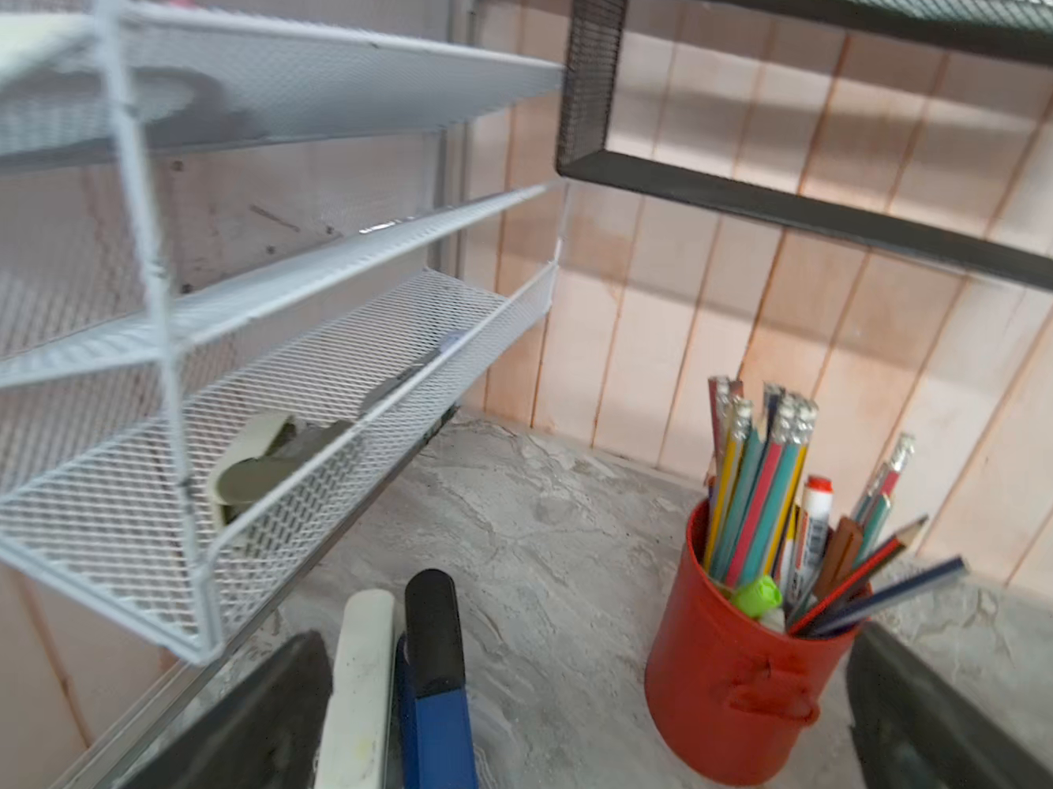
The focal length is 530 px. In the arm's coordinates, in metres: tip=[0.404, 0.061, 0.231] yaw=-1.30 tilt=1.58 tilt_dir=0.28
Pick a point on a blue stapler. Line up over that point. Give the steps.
Blue stapler: pixel (433, 683)
Going straight down, the gripper lands: below the picture
Gap right in the picture ~ -0.048 m
Gap up in the picture ~ 0.097 m
Picture right, in the arm's axes = (cos(yaw), sin(yaw)) = (cos(-1.30), sin(-1.30)) = (0.267, -0.964)
Picture up, in the arm's axes = (-sin(yaw), cos(yaw)) = (0.964, 0.267)
Move = gap right * picture right + gap up * picture up = -0.048 * (0.267, -0.964) + 0.097 * (0.964, 0.267) = (0.081, 0.072) m
Goal = tip + move = (0.404, 0.061) + (0.081, 0.072) = (0.485, 0.133) m
Length of the move = sqrt(0.081**2 + 0.072**2) = 0.108 m
Lined up before moving (within 0.02 m)? 0.108 >= 0.02, so no
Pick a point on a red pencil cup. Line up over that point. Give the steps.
Red pencil cup: pixel (738, 680)
Going straight down, the gripper lands: below the picture
Gap right in the picture ~ 0.091 m
Gap up in the picture ~ 0.093 m
Picture right, in the arm's axes = (cos(yaw), sin(yaw)) = (cos(-1.30), sin(-1.30)) = (0.267, -0.964)
Picture up, in the arm's axes = (-sin(yaw), cos(yaw)) = (0.964, 0.267)
Move = gap right * picture right + gap up * picture up = 0.091 * (0.267, -0.964) + 0.093 * (0.964, 0.267) = (0.114, -0.063) m
Goal = tip + move = (0.404, 0.061) + (0.114, -0.063) = (0.518, -0.002) m
Length of the move = sqrt(0.114**2 + (-0.063)**2) = 0.130 m
Lined up before moving (within 0.02 m)? 0.130 >= 0.02, so no
